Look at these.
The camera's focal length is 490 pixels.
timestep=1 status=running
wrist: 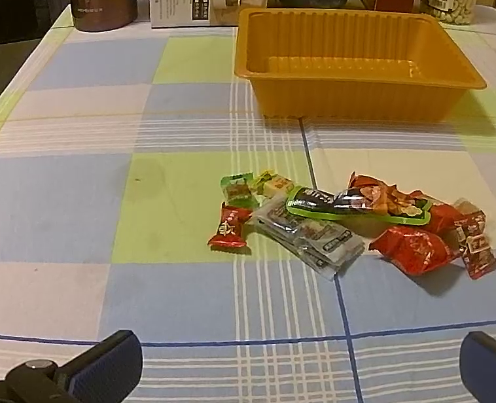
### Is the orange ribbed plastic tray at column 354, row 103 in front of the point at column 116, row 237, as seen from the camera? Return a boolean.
false

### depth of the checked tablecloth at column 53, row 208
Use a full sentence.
From the viewpoint of this photo, the checked tablecloth at column 53, row 208 is 16.9 in away.

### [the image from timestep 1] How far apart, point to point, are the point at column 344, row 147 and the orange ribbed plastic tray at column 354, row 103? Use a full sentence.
As the crow flies, the point at column 344, row 147 to the orange ribbed plastic tray at column 354, row 103 is 2.2 in.

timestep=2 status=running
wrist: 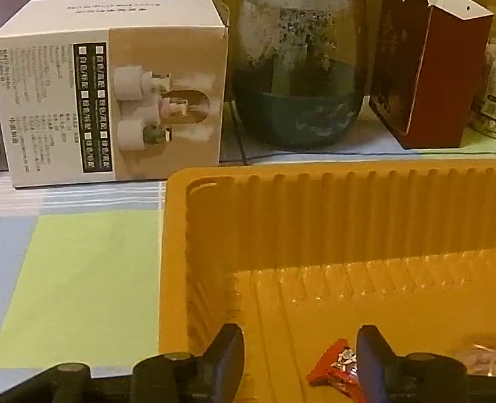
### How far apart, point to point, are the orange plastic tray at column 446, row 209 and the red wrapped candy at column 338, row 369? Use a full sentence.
The direct distance between the orange plastic tray at column 446, row 209 and the red wrapped candy at column 338, row 369 works out to 5.8 in.

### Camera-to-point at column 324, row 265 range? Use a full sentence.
The estimated depth of the point at column 324, row 265 from the camera is 12.9 in.

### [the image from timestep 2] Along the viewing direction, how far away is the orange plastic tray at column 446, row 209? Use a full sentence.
The camera sees the orange plastic tray at column 446, row 209 at a depth of 12.7 in.

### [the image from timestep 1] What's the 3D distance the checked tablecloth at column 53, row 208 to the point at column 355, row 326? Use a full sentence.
distance from the checked tablecloth at column 53, row 208 to the point at column 355, row 326 is roughly 11.3 in

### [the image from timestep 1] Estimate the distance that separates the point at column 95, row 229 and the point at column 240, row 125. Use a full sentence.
The real-world distance between the point at column 95, row 229 and the point at column 240, row 125 is approximately 8.0 in.

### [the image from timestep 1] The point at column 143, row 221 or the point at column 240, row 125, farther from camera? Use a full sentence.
Comparing the point at column 240, row 125 and the point at column 143, row 221, the more distant object is the point at column 240, row 125.

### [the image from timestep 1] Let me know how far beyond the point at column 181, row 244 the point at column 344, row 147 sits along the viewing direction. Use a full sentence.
The distance from the camera to the point at column 344, row 147 minus the distance to the point at column 181, row 244 comes out to 4.0 in.

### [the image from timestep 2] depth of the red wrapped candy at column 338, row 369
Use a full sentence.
The distance from the camera to the red wrapped candy at column 338, row 369 comes out to 9.5 in.

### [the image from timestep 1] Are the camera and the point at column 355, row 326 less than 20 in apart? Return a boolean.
true

